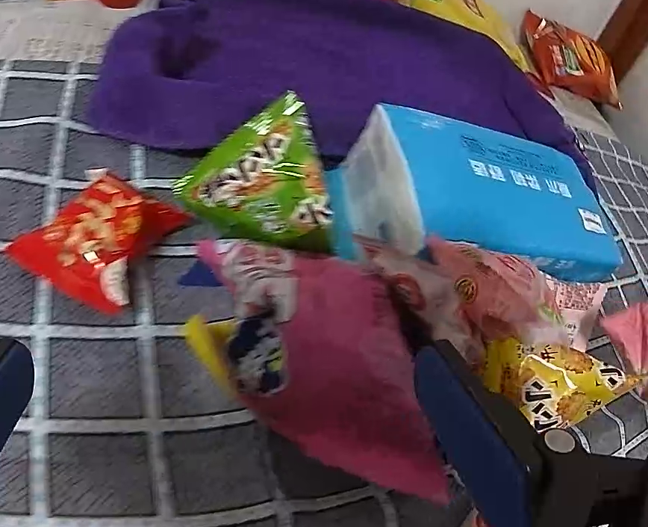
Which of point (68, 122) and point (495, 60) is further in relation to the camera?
point (495, 60)

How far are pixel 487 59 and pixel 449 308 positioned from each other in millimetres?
360

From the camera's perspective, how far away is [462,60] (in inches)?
15.98

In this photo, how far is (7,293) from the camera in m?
0.153

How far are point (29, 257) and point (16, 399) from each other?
9.1cm

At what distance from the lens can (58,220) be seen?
0.536 feet

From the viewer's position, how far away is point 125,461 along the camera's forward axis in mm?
140

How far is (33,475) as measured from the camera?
0.121m

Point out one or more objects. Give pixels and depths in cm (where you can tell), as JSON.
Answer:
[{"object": "magenta packet", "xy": [338, 366], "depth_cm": 13.3}, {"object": "red packet", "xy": [92, 239], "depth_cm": 16.0}, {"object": "blue box", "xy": [495, 187], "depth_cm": 21.1}, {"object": "yellow packet", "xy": [555, 381]}, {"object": "green packet", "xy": [263, 179], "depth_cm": 18.3}]

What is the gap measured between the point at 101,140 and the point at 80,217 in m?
0.068

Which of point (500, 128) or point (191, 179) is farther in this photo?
point (500, 128)

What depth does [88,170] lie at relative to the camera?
200 mm

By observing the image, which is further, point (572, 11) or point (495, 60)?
point (572, 11)

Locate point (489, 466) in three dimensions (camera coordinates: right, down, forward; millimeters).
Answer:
(33, 39, 78)

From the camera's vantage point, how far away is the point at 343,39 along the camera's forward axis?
1.172 feet

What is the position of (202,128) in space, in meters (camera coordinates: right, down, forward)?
(-0.058, -0.066, 0.212)

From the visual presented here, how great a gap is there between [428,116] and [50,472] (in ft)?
0.746

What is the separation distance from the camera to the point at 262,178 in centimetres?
18.4
